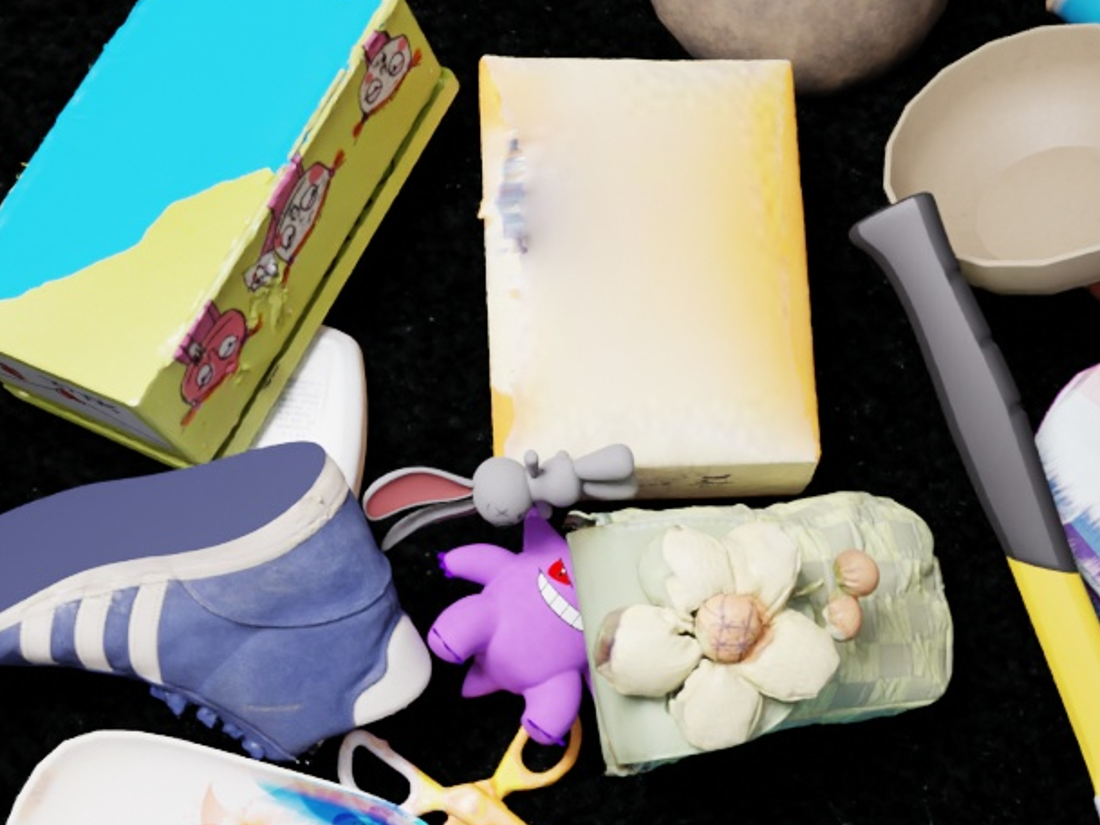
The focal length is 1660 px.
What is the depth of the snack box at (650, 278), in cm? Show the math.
Edge pixels: (650, 61), (650, 499)
Physical size ≈ 20.0 cm
Apparent size = 499 - 61 = 438 px
Depth = focal length · physical size / apparent size = 1660 · 20.0 / 438 = 75.8 cm
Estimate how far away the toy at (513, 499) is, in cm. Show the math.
Edge pixels: (366, 513), (633, 459)
Physical size ≈ 11.4 cm
Apparent size = √((633 - 366)² + (513 - 459)²) = 272 px
Depth = focal length · physical size / apparent size = 1660 · 11.4 / 272 = 69.6 cm
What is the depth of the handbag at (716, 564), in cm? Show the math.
Edge pixels: (585, 652), (946, 596)
Physical size ≈ 15.6 cm
Apparent size = √((946 - 585)² + (652 - 596)²) = 365 px
Depth = focal length · physical size / apparent size = 1660 · 15.6 / 365 = 70.9 cm
